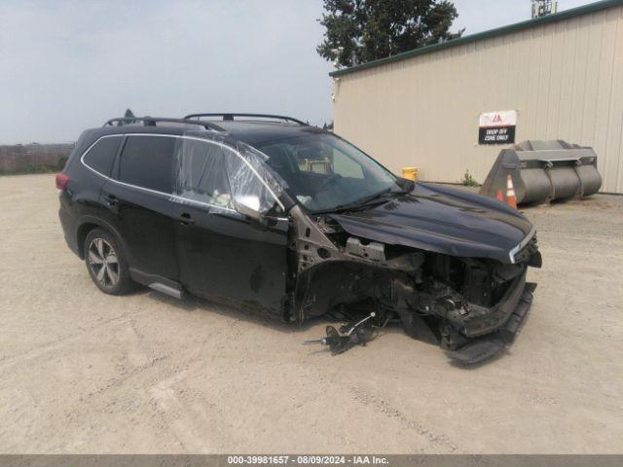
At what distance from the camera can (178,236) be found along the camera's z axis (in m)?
4.18

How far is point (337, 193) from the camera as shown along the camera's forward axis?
4109 millimetres

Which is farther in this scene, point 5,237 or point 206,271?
point 5,237

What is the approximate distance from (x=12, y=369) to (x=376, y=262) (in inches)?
114

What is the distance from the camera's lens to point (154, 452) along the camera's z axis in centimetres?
267

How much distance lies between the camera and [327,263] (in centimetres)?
353

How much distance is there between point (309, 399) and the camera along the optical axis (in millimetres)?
3135

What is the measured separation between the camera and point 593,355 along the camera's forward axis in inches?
142

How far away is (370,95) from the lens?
1800 centimetres

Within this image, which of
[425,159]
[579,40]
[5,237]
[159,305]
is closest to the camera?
[159,305]

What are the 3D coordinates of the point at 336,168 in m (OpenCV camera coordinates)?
(0.24, -0.63, 4.55)

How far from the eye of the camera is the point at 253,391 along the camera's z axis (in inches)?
128

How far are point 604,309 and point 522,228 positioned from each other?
5.03 ft

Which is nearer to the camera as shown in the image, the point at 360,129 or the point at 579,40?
the point at 579,40

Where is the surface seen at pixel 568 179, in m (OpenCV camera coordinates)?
(5.57, -1.17, 10.16)

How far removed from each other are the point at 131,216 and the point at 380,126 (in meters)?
14.5

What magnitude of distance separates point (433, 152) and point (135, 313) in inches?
519

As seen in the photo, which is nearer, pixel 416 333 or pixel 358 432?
pixel 358 432

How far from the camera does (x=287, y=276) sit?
3.66 m

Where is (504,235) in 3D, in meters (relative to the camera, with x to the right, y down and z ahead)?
(1.39, 0.02, 3.37)

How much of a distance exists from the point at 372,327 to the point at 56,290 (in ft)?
12.2

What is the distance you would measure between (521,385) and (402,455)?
1133mm

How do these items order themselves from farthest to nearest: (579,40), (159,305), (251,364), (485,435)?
1. (579,40)
2. (159,305)
3. (251,364)
4. (485,435)
